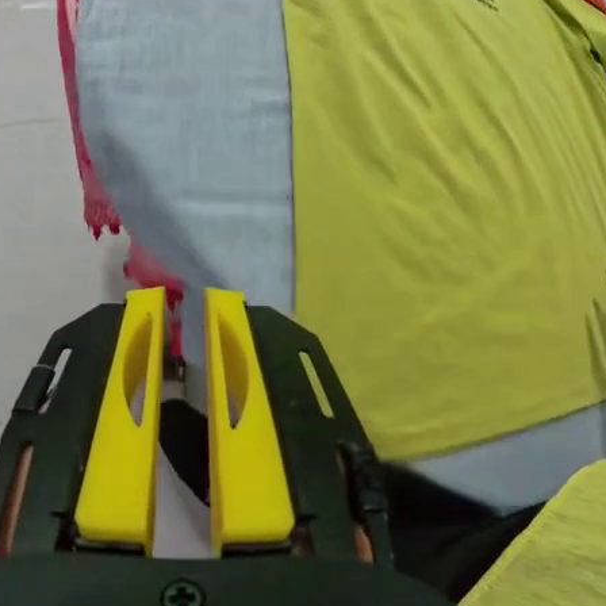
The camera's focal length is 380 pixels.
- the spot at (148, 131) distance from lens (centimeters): 24.3
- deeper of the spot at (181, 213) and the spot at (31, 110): spot at (31, 110)
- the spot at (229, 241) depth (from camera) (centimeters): 26.2
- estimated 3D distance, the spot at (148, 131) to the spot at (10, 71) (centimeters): 123.0
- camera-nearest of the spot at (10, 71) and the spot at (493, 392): spot at (493, 392)
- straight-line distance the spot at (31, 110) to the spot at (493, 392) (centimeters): 136.6
